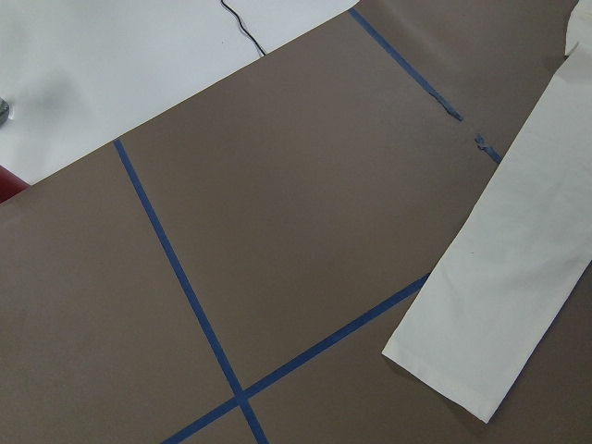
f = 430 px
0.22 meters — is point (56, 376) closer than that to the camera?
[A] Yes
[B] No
B
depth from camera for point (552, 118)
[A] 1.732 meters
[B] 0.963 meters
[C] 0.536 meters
C
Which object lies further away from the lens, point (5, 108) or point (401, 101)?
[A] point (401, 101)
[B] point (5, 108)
B
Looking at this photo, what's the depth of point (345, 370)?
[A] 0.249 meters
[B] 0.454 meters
B
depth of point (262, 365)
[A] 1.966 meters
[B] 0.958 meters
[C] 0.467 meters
C
